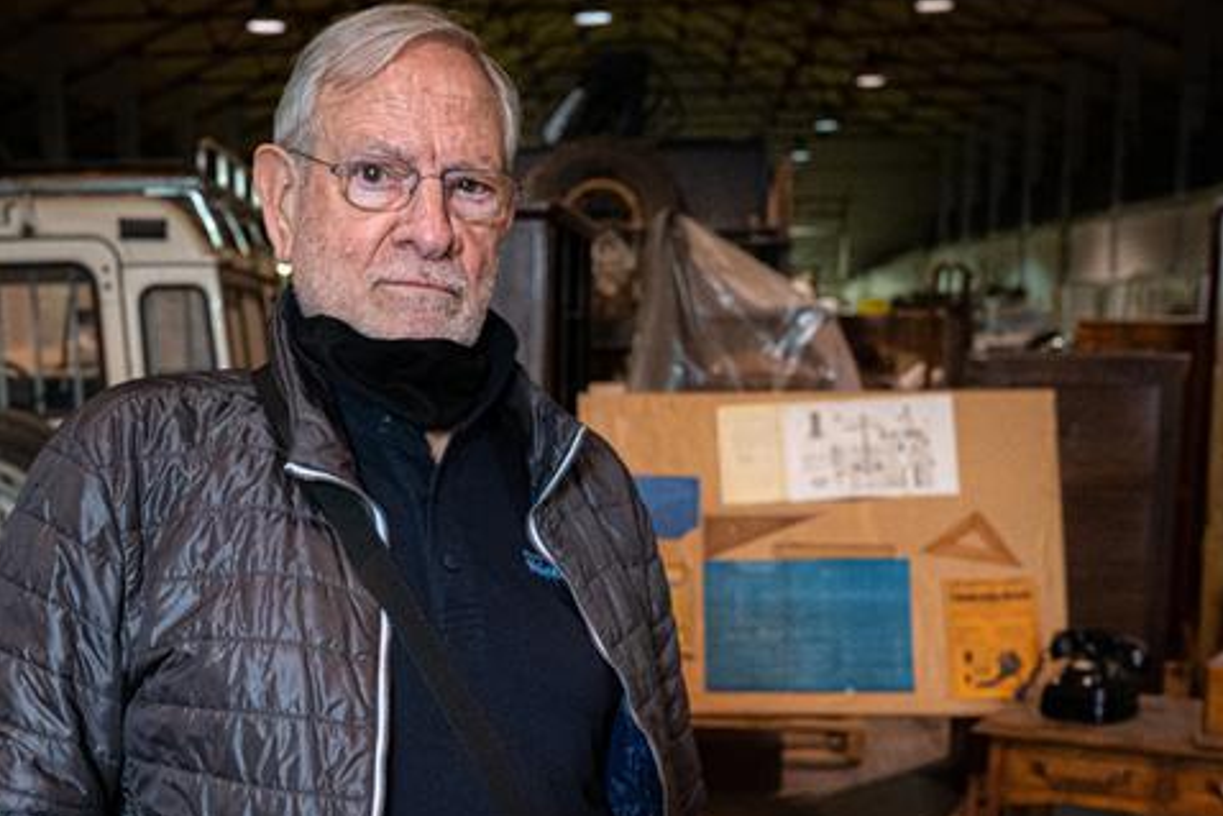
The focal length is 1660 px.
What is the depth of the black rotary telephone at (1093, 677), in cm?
369.9
